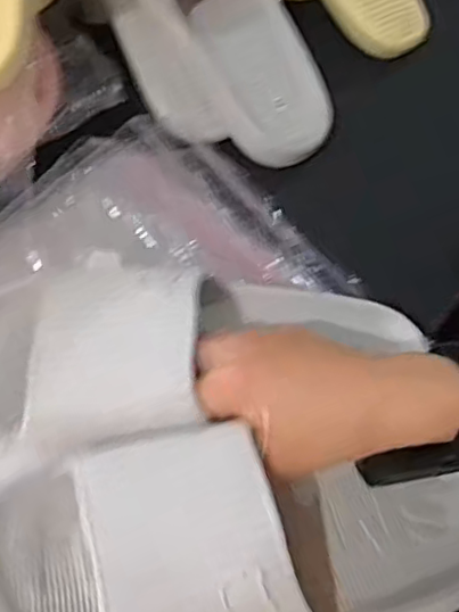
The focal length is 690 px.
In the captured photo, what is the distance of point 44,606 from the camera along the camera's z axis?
32.1cm

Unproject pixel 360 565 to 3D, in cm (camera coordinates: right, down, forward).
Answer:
(6.7, 13.4, 37.7)

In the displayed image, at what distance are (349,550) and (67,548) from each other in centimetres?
14.5

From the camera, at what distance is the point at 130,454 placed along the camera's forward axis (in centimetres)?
35.3

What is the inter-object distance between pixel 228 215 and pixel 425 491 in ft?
0.728

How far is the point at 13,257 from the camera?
1.494 feet

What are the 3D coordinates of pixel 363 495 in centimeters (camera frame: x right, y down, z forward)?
(7.1, 10.1, 38.9)

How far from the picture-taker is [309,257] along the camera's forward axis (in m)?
0.499

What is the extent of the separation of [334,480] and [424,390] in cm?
8.4

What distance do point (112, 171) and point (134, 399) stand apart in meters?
0.199

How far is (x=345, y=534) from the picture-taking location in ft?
1.246

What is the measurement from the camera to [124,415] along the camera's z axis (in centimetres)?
35.2

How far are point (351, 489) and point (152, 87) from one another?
1.134ft

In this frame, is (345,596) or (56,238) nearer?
(345,596)

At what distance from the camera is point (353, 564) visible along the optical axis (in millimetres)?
375

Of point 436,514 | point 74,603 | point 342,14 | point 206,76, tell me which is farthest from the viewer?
point 342,14

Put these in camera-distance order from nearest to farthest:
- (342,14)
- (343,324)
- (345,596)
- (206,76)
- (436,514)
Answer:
(345,596) → (436,514) → (343,324) → (206,76) → (342,14)

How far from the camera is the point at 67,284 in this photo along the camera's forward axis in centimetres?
46.1

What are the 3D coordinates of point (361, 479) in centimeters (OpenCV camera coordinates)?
(7.0, 9.3, 39.0)

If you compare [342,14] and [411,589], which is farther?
[342,14]

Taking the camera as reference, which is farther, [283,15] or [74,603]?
[283,15]

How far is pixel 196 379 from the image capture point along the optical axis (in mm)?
344
